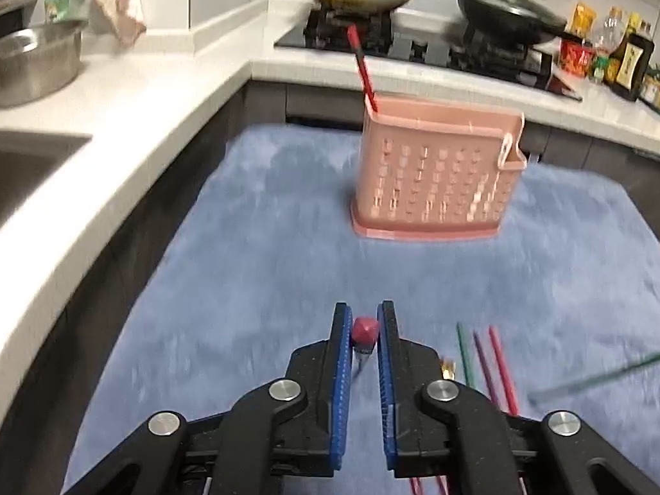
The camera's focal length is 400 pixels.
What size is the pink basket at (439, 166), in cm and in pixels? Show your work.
True size ≈ 16.0 cm
Edges: (432, 239), (448, 102)
Size in the image = √((448 - 432)² + (239 - 102)²) = 138 px
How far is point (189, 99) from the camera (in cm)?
55.5
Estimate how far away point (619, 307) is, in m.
0.400
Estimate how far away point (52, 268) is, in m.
0.263
